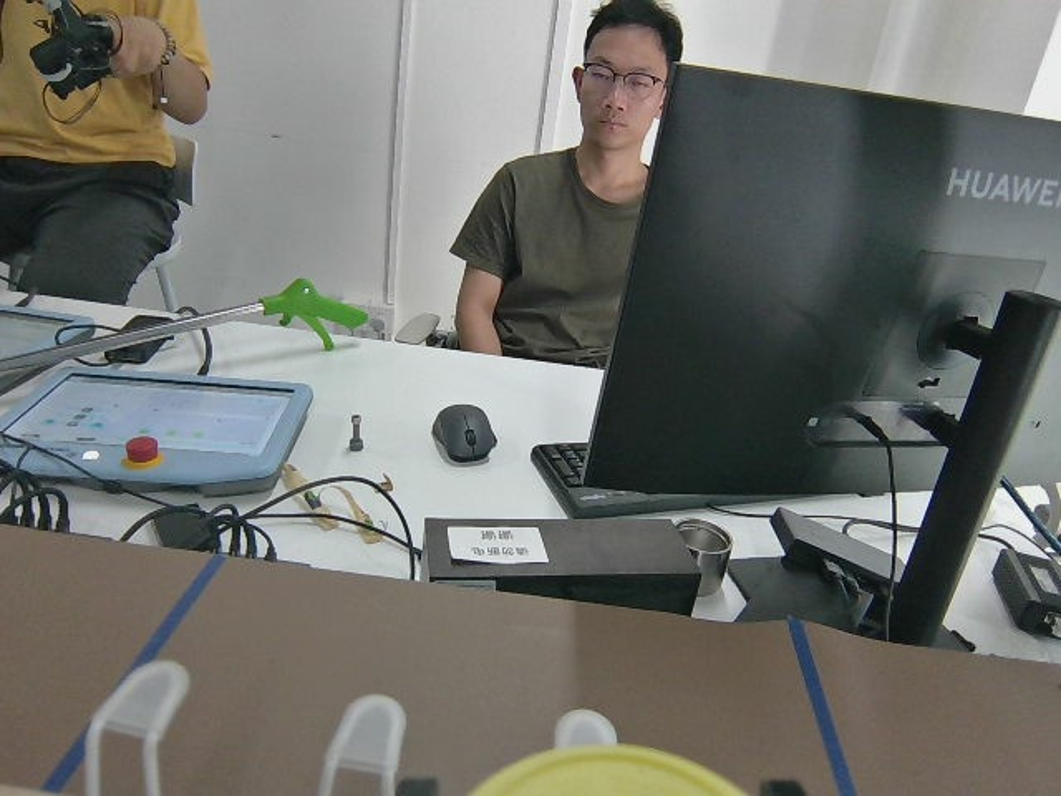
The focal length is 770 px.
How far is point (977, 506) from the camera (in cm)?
56.6
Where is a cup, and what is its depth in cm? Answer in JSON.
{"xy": [708, 543], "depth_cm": 73.2}
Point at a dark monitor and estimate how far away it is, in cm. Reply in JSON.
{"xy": [823, 231], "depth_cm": 53.0}
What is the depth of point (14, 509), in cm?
58.5
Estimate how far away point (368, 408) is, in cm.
98.0
